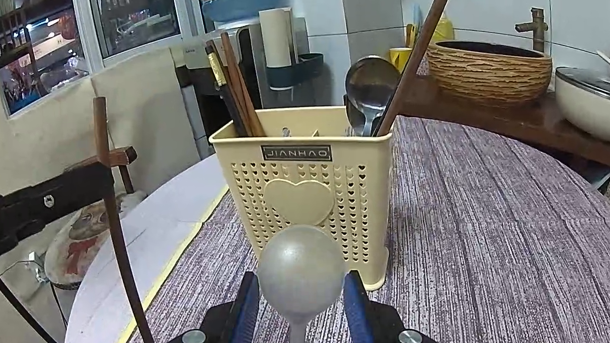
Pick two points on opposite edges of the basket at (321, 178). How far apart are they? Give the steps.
Actual span ≈ 13.0 cm
Opposite edges: (231, 193), (389, 199)
Span in the image = √((389 − 231)² + (199 − 193)²) = 158 px
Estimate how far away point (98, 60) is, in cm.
75.1
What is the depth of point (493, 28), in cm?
79.4
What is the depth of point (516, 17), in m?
0.71
